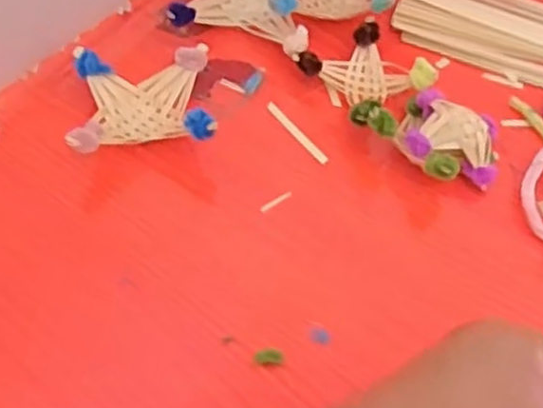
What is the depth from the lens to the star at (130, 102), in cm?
44.7
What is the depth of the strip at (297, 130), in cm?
46.1
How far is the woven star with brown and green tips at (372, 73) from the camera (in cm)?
46.4
